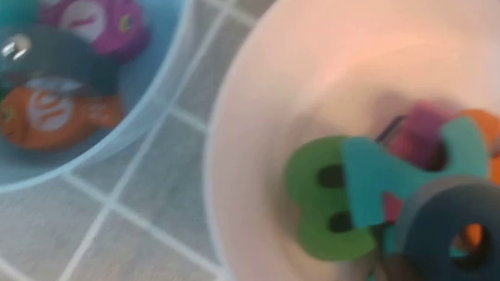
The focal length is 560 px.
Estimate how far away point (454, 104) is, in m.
0.180
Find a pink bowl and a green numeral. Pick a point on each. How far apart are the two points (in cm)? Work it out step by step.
Pink bowl: pixel (340, 69), depth ≈ 18.1 cm
Green numeral: pixel (323, 201), depth ≈ 17.1 cm
Gap in the image plane ≈ 4.3 cm
Depth gap = 18.1 − 17.1 = 1.0 cm
Distance = √(gap in the image plane² + depth gap²) = √(4.3² + 1.0²) = 4.4 cm
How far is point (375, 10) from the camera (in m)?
0.166
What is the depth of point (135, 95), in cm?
19.5
